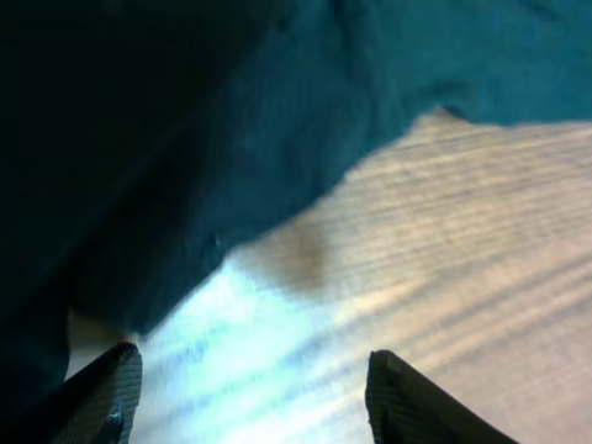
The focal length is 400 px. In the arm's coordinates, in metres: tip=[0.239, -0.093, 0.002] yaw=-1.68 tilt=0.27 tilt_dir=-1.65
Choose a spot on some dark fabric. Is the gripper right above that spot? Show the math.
Dark fabric: pixel (105, 135)
Spot straight below the gripper: (239, 324)
Error right in the image ≈ -0.027 m
Error up in the image ≈ 0.052 m
Image right, in the arm's axes = (cos(yaw), sin(yaw)) = (cos(-1.68), sin(-1.68)) = (-0.109, -0.994)
Image up, in the arm's axes = (-sin(yaw), cos(yaw)) = (0.994, -0.109)
Move = error right × image right + error up × image up = -0.027 × (-0.109, -0.994) + 0.052 × (0.994, -0.109) = (0.055, 0.021) m
New position = tip + move = (0.239, -0.093) + (0.055, 0.021) = (0.294, -0.072) m
Distance to move = √(0.055² + 0.021²) = 0.059 m
Lined up (within 0.02 m)? 0.059 ≥ 0.02, so no
